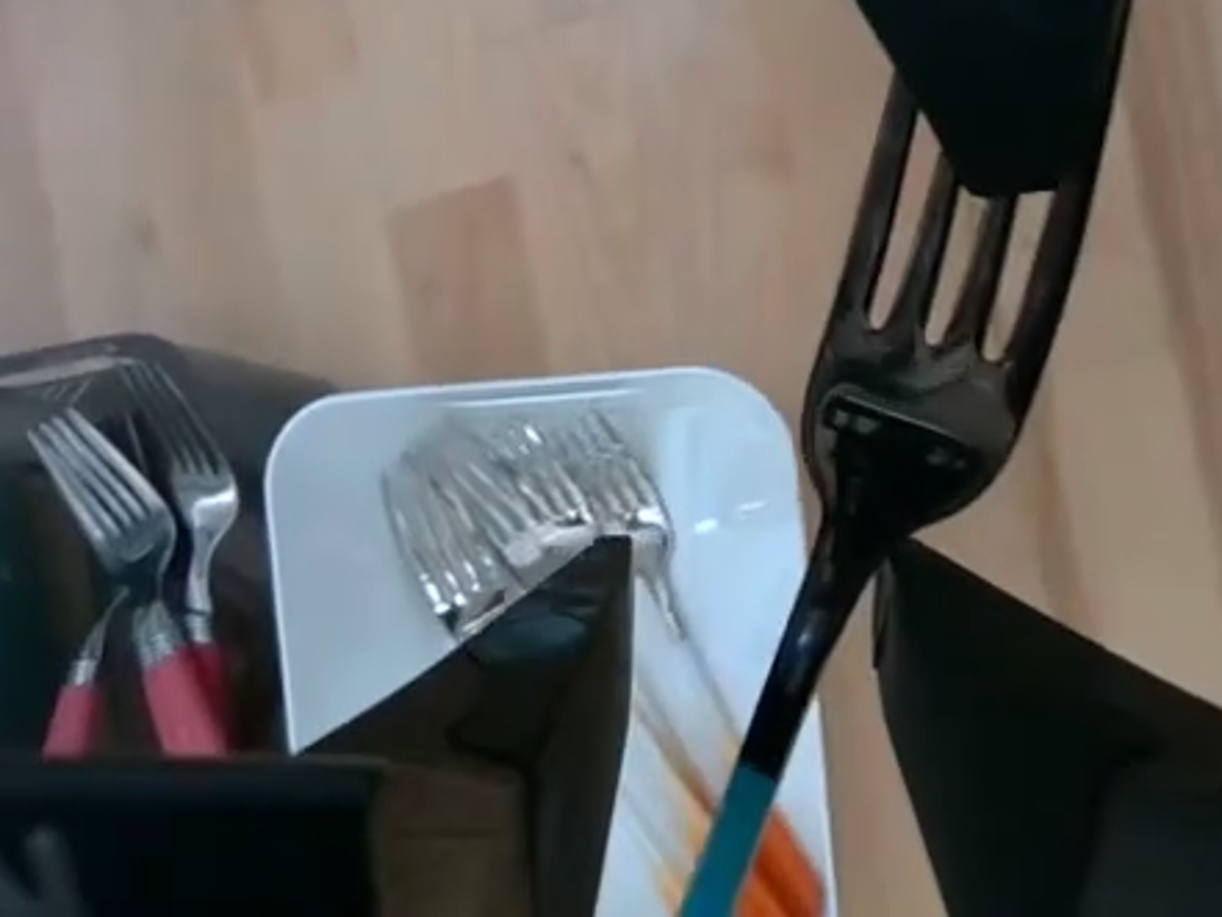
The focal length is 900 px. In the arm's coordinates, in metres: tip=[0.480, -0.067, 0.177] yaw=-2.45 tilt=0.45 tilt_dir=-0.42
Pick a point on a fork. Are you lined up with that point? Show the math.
Fork: at (120, 511)
Going straight down, the gripper lands at: (820, 525)
Error right in the image: about -0.248 m
Error up in the image: about 0.004 m
Image right, in the arm's axes = (cos(yaw), sin(yaw)) = (cos(-2.45), sin(-2.45)) = (-0.770, -0.638)
Image up, in the arm's axes = (-sin(yaw), cos(yaw)) = (0.638, -0.770)
Move = error right * image right + error up * image up = -0.248 * (-0.770, -0.638) + 0.004 * (0.638, -0.770) = (0.194, 0.155) m
Goal = tip + move = (0.480, -0.067) + (0.194, 0.155) = (0.674, 0.088) m
Distance to move = sqrt(0.194^2 + 0.155^2) = 0.248 m
Lined up (within 0.02 m)? 0.248 >= 0.02, so no
